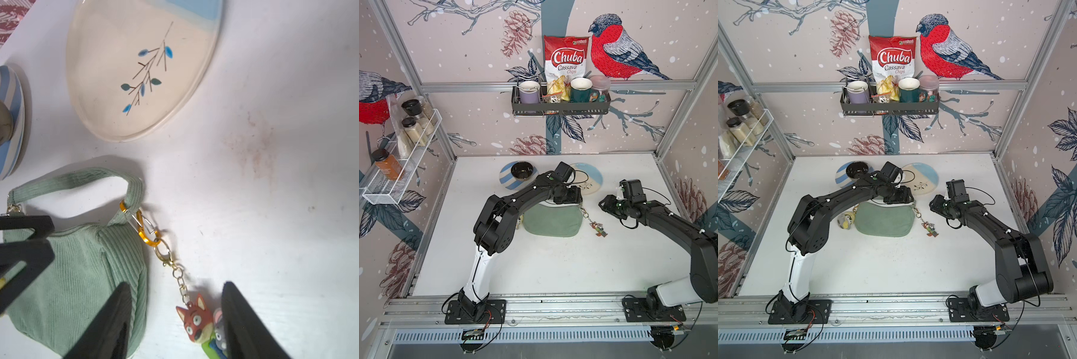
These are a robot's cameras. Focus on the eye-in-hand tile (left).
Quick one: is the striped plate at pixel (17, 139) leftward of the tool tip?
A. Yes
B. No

A

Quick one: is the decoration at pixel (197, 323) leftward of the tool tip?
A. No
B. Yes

A

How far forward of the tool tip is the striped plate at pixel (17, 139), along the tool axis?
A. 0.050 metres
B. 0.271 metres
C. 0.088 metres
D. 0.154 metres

B

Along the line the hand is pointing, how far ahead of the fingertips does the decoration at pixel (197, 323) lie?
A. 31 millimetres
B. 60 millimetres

A

